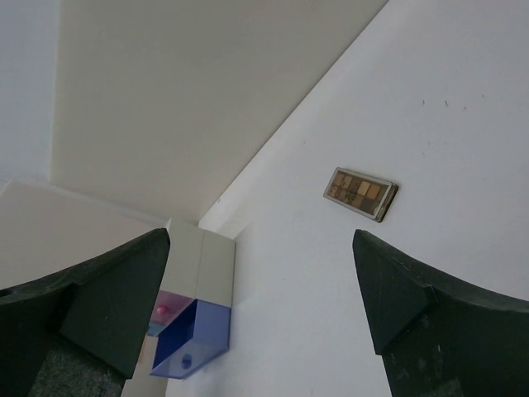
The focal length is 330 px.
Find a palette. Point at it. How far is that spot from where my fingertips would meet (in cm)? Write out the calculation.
Where the fingertips would meet: pixel (259, 238), depth ~ 14.9 cm
Palette: pixel (366, 194), depth ~ 43.0 cm
Forward = object depth - fingertip depth = 43.0 - 14.9 = 28.1 cm
Right of the fingertips ~ 13.1 cm
Down from the fingertips ~ -2.1 cm
Distance = sqrt(forward**2 + right**2 + down**2) = sqrt(28.1**2 + 13.1**2 + (-2.1)**2) = 31.1 cm
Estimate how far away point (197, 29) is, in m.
0.64
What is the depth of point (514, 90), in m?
0.32
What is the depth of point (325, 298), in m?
0.43
